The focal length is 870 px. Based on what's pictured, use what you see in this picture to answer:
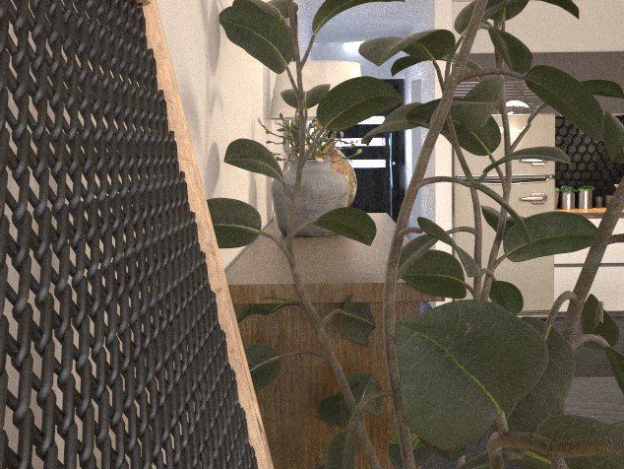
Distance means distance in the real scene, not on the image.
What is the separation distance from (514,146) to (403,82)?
911cm

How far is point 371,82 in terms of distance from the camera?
67.4 inches

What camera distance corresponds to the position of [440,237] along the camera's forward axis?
1116mm

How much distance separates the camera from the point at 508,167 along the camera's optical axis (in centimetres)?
159

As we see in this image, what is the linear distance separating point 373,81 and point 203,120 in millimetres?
341

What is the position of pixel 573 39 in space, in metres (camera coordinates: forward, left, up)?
(7.67, -2.32, 1.73)

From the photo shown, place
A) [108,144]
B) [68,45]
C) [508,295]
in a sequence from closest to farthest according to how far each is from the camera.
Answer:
1. [68,45]
2. [108,144]
3. [508,295]

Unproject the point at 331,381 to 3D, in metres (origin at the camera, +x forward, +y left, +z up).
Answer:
(1.76, -0.04, -0.30)

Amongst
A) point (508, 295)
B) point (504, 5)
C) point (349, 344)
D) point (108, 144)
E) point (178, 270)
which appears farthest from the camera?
point (349, 344)

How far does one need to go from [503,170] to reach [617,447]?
263 inches

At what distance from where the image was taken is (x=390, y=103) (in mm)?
1750

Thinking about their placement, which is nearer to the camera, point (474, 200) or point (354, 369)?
point (474, 200)

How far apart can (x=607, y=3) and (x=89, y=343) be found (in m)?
7.95

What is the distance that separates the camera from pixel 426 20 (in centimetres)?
772

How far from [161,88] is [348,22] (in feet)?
27.0

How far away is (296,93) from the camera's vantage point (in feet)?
6.06

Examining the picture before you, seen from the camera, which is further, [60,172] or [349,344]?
[349,344]

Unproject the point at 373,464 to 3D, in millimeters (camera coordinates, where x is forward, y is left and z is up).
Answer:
(1425, -101, -375)

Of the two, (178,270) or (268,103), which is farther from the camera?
(268,103)

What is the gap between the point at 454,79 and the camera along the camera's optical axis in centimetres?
119

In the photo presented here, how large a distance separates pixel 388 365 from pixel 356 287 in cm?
48

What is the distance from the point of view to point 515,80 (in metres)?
7.37

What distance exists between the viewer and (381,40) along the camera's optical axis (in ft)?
4.10
